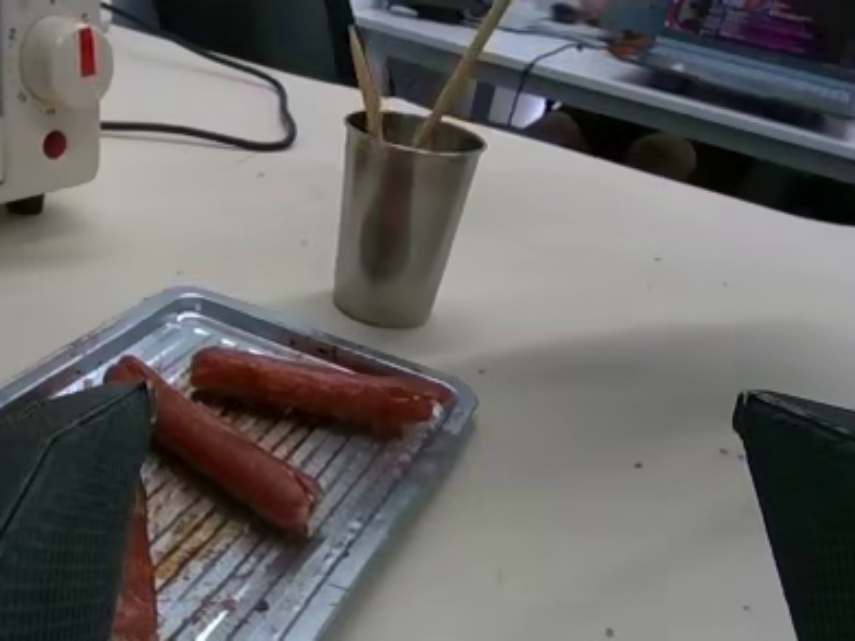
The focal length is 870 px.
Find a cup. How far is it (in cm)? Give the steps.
Pixel: (405, 215)
Opposite edges: (400, 326), (417, 112)
Size in the image = √((417 − 400)² + (326 − 112)²) = 215 px
True size ≈ 10.1 cm
Depth = focal length × true size ÷ size in the image = 870 × 10.1 ÷ 215 = 40.9 cm
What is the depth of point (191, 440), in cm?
27.4
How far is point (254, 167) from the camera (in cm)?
56.6
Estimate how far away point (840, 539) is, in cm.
8.1
